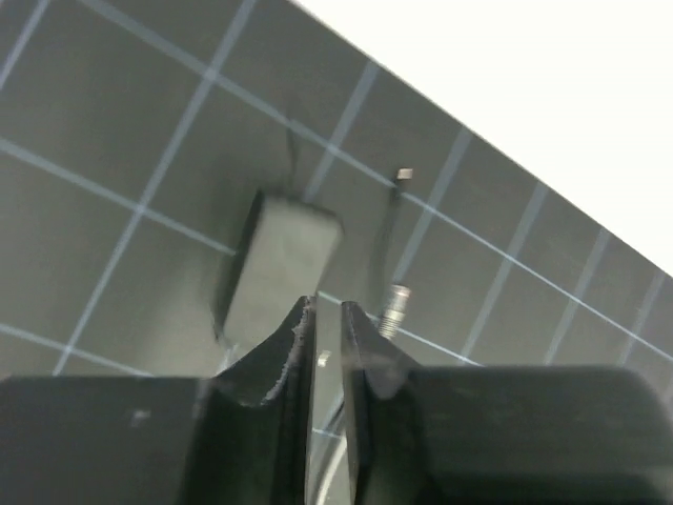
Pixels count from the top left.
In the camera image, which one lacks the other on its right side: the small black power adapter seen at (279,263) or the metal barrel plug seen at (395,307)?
The metal barrel plug.
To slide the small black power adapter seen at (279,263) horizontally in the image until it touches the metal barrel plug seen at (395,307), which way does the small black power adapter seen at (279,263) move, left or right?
Right.
